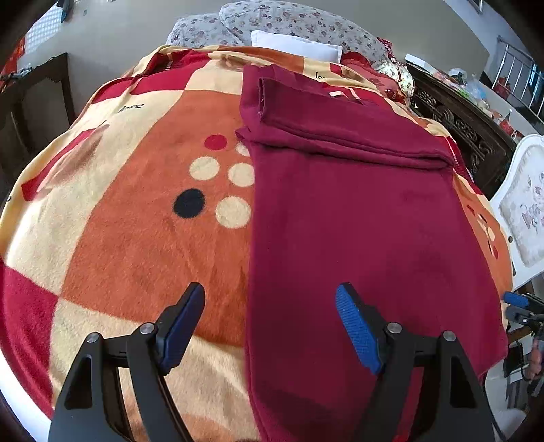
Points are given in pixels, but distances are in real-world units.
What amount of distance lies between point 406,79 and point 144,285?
1.42 metres

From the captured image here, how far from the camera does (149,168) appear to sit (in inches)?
7.22

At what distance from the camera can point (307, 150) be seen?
0.23m

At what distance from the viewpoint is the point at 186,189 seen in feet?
0.60

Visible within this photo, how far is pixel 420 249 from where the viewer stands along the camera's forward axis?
0.589 feet

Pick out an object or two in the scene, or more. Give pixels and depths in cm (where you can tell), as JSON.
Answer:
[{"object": "dark red fleece garment", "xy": [357, 231], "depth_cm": 18.1}, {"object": "thick band", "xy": [340, 126]}]

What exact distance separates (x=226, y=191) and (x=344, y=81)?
53.4 cm

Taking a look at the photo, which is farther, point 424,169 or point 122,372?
point 424,169

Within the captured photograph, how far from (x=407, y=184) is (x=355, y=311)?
240mm

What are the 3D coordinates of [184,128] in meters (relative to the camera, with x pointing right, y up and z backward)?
(-0.109, 0.128, -0.228)

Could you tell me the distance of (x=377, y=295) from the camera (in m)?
0.15

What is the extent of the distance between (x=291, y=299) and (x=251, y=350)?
4.6 cm

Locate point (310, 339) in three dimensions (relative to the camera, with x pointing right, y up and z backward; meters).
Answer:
(0.027, -0.074, -0.123)

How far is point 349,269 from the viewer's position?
0.16 meters

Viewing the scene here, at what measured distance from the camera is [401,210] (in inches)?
8.14

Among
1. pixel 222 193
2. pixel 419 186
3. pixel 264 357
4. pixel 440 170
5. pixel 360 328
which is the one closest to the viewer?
pixel 360 328

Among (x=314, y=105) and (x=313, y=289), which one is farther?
(x=314, y=105)

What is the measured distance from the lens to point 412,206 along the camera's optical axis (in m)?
0.22
